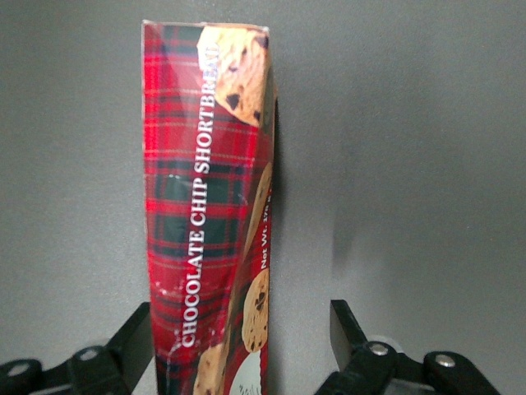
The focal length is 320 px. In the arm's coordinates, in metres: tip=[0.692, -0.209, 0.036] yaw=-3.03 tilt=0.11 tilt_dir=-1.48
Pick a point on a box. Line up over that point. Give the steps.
Box: at (209, 90)
Spot straight below the gripper: (241, 304)
Gap right in the image ~ -0.004 m
Gap up in the image ~ 0.090 m
Image right, in the arm's axes = (cos(yaw), sin(yaw)) = (cos(-3.03), sin(-3.03)) = (-0.994, -0.111)
Image up, in the arm's axes = (-sin(yaw), cos(yaw)) = (0.111, -0.994)
Move = gap right * image right + gap up * image up = -0.004 * (-0.994, -0.111) + 0.090 * (0.111, -0.994) = (0.014, -0.089) m
New position = tip + move = (0.692, -0.209) + (0.014, -0.089) = (0.706, -0.298) m
Length of the move = sqrt(0.014**2 + (-0.089)**2) = 0.090 m
Lined up already (within 0.02 m)? 0.090 >= 0.02, so no
